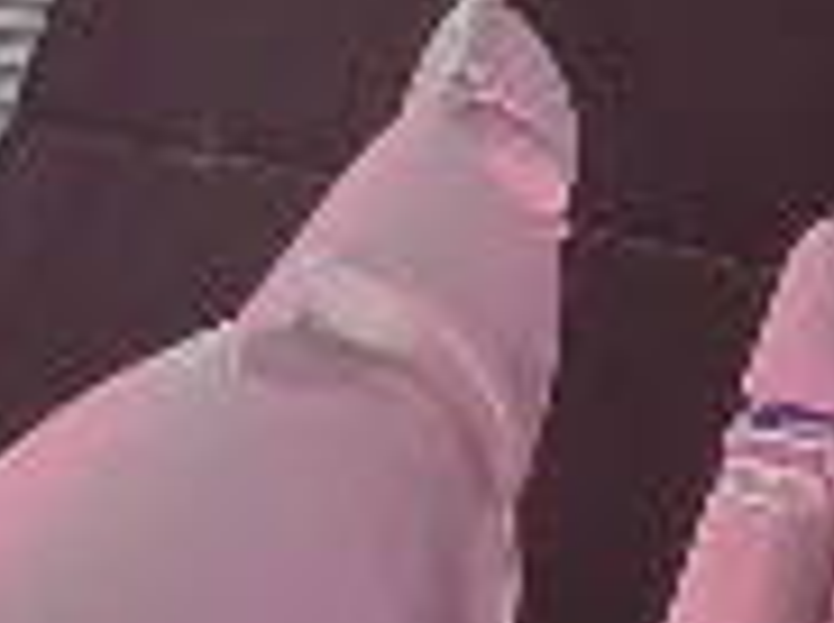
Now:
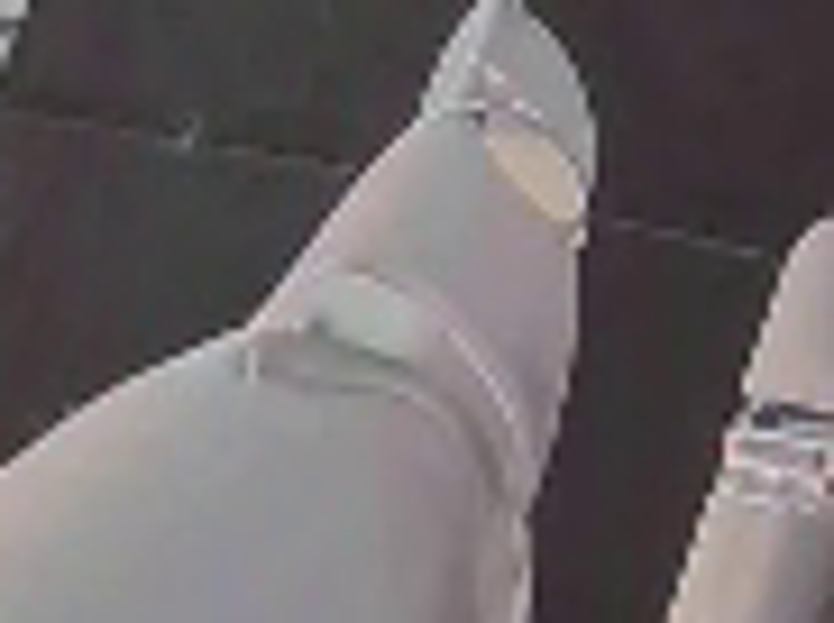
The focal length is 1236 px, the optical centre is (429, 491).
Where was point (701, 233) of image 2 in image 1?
[716, 251]
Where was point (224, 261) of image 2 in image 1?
[243, 276]
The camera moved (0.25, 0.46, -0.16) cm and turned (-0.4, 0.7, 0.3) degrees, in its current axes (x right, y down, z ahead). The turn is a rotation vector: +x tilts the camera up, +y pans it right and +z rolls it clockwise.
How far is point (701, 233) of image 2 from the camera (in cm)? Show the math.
In image 1: (716, 251)
Lens distortion: too large to triangulate
Depth ≈ 80.9 cm
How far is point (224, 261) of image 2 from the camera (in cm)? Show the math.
In image 1: (243, 276)
Lens distortion: too large to triangulate
Depth ≈ 94.9 cm
